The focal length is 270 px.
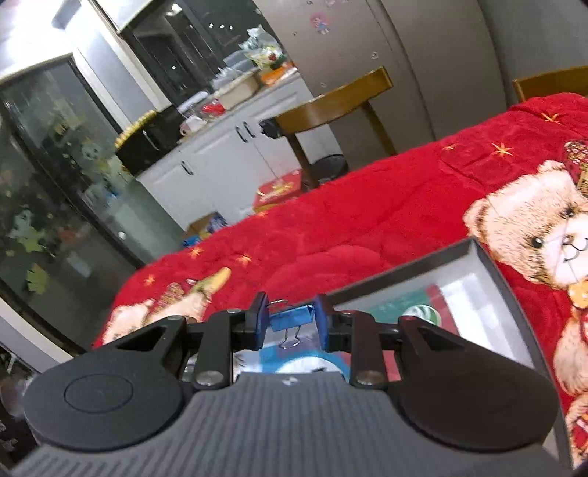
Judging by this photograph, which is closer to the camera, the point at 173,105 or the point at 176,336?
the point at 176,336

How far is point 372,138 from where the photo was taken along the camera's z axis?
1.133 m

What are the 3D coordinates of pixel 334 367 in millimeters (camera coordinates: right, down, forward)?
(32, 97, 181)

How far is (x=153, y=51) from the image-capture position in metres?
1.547

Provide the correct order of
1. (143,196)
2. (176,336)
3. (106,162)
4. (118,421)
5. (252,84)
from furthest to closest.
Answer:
(143,196)
(106,162)
(252,84)
(176,336)
(118,421)

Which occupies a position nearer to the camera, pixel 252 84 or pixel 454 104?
pixel 454 104

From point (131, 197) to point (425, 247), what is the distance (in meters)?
2.151

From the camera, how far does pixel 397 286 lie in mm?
186

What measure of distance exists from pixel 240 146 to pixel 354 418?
1651 mm

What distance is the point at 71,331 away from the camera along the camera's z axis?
107.4 cm

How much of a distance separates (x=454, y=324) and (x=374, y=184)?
0.680ft

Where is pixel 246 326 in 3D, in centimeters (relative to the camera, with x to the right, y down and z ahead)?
(-1.6, 3.4, 9.4)

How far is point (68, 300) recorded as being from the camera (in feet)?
3.726

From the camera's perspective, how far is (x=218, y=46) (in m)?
1.534

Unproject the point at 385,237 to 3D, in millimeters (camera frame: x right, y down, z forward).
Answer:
(91, 4, 252)

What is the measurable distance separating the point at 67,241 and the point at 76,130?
0.858 metres

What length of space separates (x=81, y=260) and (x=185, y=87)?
56.32 inches

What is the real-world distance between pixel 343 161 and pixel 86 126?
188.2 cm

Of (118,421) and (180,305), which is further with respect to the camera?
(180,305)

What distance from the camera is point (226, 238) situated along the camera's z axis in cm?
41.5

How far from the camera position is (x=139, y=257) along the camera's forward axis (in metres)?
1.750

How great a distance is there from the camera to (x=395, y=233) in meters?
0.249

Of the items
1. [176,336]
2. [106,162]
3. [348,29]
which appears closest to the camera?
[176,336]
